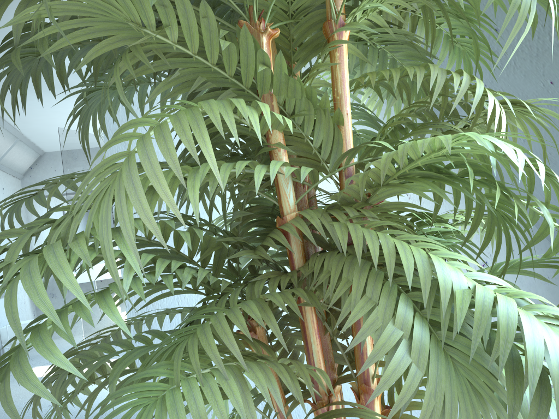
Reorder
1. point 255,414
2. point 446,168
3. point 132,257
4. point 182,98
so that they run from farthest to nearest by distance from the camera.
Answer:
point 182,98 → point 446,168 → point 132,257 → point 255,414

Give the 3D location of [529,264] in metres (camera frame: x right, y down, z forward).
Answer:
(0.36, 0.08, 0.70)

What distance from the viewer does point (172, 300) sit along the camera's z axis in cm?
167

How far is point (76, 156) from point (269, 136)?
4.02 ft

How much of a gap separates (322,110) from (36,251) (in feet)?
1.21

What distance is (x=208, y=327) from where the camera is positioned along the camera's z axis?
50cm

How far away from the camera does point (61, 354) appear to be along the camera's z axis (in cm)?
41

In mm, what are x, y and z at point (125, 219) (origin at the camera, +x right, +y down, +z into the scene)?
(-134, 8, 423)

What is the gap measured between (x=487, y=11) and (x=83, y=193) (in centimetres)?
134

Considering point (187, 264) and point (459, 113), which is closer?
point (187, 264)

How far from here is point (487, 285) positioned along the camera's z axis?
48 centimetres

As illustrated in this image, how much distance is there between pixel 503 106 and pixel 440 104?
0.10m

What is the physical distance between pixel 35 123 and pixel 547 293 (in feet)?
6.77

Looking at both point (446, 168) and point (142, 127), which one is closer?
point (446, 168)

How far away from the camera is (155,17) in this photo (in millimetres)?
1068

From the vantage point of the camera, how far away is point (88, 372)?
0.57 m

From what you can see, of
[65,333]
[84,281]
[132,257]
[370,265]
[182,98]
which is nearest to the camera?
[65,333]

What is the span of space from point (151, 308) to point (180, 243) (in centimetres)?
110

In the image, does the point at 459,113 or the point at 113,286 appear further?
the point at 459,113

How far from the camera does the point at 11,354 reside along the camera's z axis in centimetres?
43

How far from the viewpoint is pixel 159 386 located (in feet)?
1.53

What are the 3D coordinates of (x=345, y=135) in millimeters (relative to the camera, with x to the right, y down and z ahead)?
(89, -100, 656)

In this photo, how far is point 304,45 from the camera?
2.41 ft
